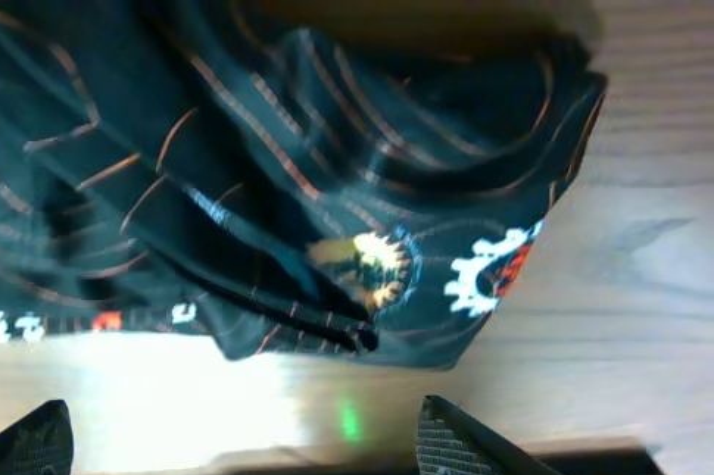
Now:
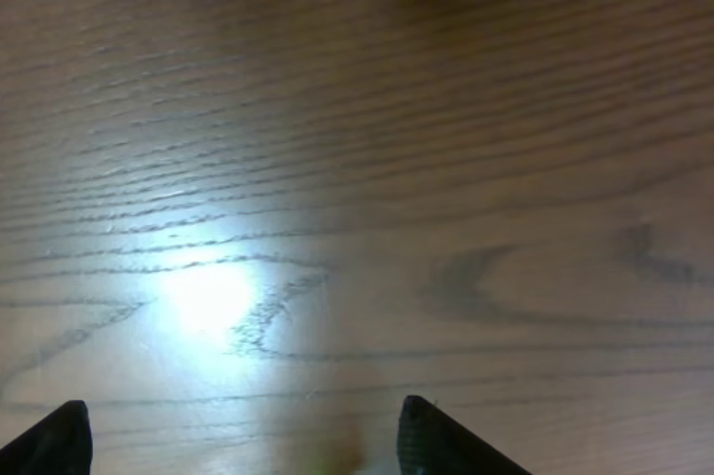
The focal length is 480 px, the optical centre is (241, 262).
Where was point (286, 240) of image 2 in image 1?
hidden
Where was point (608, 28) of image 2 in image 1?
out of view
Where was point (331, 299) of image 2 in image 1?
hidden
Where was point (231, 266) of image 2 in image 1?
hidden
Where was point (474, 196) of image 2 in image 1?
[696, 165]
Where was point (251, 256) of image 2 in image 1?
hidden
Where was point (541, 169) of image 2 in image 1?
out of view
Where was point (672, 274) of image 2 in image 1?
out of view
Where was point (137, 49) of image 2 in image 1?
out of view
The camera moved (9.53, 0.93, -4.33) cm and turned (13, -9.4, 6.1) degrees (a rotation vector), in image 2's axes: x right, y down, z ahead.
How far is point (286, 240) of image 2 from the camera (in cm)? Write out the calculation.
Same point in image 1: hidden, so can't triangulate
Depth ≈ 20.3 cm
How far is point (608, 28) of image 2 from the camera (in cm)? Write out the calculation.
Same point in image 1: out of view, so can't triangulate
Depth ≈ 16.4 cm
